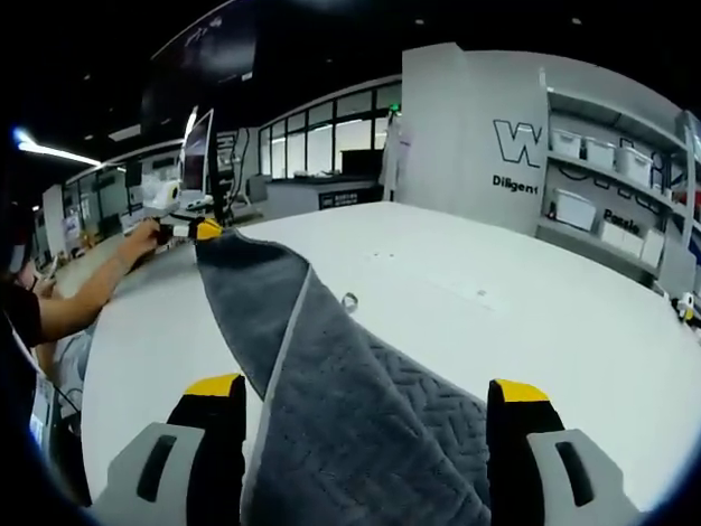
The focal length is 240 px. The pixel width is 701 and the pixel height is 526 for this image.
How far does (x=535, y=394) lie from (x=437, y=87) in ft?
9.941

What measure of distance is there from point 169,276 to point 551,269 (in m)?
0.902

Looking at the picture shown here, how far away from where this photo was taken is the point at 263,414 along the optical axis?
157 millimetres

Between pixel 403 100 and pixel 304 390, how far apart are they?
3.097 metres

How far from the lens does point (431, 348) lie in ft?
0.794

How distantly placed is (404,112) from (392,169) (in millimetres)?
810

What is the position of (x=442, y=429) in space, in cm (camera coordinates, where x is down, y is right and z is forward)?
(13.3, 7.3, 14.5)

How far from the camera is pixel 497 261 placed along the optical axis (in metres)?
0.477

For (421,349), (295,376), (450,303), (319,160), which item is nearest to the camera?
(295,376)

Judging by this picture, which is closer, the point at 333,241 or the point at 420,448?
the point at 420,448

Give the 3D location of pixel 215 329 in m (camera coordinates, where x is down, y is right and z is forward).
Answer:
(0.085, -0.178, 0.265)

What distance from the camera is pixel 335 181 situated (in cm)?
243.3

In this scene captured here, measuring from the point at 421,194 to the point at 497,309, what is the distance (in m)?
2.600

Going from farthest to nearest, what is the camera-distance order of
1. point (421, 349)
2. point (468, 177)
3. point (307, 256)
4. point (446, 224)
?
point (468, 177)
point (446, 224)
point (307, 256)
point (421, 349)

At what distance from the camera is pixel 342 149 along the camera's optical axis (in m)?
4.257

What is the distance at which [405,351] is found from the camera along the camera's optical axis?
0.239m

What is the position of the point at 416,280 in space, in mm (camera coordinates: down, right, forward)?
(29, 111, 392)

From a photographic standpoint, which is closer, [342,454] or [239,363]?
[342,454]

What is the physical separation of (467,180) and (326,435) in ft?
8.908

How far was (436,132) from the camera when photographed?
2.291m

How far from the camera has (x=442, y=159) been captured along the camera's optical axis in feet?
7.773

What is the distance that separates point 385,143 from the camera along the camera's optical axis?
96.83 inches

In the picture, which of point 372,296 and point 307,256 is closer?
point 372,296
